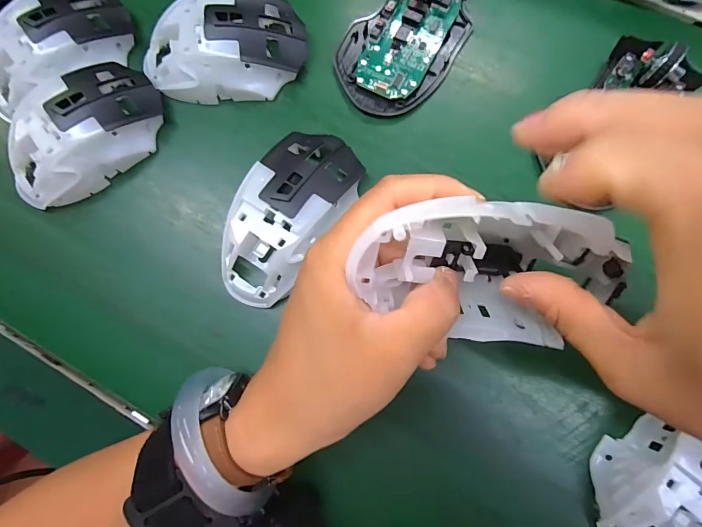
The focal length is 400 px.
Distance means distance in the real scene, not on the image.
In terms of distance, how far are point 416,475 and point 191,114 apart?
28.1 centimetres

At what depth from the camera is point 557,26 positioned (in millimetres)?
305

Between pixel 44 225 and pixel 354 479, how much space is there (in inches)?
10.50

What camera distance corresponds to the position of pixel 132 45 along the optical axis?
28.7cm

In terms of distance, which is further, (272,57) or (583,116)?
(272,57)

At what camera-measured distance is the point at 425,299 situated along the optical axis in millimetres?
160

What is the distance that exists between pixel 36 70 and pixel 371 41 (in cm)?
22.3

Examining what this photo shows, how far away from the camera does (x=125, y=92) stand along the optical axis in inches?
10.12

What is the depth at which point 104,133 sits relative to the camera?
0.250 m

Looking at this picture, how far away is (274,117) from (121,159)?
0.107 m

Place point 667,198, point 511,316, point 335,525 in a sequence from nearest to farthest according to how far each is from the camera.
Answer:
point 667,198 → point 511,316 → point 335,525

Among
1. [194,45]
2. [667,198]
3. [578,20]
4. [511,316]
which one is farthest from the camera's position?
[578,20]

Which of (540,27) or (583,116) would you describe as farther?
(540,27)

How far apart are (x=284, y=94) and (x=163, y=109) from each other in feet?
0.279

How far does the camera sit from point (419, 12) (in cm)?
26.8

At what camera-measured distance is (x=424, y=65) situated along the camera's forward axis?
0.265 metres

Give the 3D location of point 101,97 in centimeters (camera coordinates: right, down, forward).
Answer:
(-15.8, -10.5, 24.8)

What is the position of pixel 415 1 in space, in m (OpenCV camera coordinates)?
(0.043, -0.177, 0.268)

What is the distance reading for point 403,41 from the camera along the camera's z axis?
0.268 meters

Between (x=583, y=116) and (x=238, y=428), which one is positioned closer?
(x=583, y=116)

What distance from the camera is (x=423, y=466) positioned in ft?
0.789

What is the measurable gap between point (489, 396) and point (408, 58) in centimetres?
22.3

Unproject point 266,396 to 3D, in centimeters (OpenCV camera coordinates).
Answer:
(-3.5, 5.4, 16.0)
